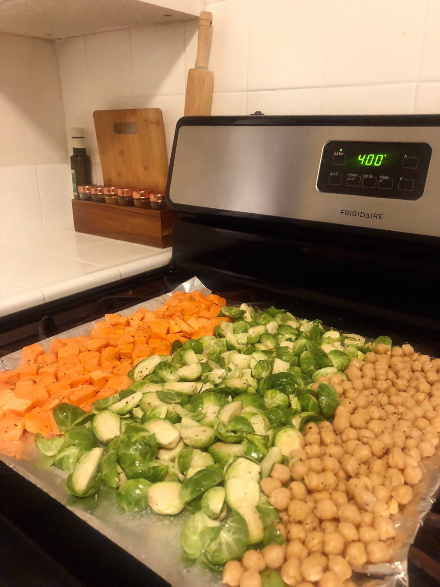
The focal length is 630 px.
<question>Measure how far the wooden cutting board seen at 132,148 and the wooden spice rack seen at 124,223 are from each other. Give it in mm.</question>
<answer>Somewhere around 201 mm.</answer>
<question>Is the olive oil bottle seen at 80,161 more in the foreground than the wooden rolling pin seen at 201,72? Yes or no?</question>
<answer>no</answer>
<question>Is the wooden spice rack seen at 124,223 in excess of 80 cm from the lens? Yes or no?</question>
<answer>yes</answer>
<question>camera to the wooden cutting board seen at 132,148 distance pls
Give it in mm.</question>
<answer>Close to 1595 mm.</answer>
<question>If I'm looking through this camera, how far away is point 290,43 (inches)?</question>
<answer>It's 52.6 in away.</answer>
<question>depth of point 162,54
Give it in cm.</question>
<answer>Point 162,54 sits about 154.6 cm away.</answer>
